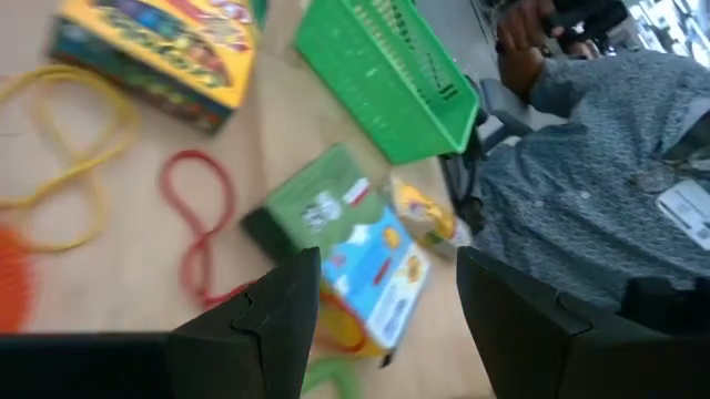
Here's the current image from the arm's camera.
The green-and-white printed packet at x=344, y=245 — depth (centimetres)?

18.1cm

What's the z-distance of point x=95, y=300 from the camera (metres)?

0.125m

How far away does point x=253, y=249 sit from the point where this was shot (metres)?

0.177m

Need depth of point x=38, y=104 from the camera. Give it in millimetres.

137mm

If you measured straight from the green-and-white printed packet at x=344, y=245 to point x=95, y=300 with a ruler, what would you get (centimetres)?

10.3cm

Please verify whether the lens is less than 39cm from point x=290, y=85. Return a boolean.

true

